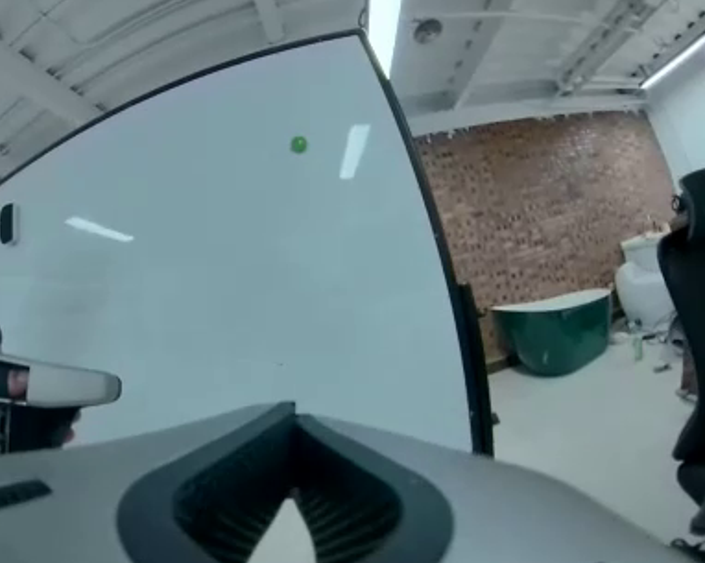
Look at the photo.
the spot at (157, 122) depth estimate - 46cm
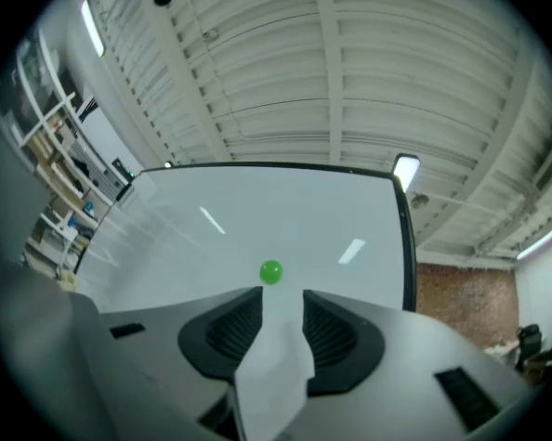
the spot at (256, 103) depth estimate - 122cm
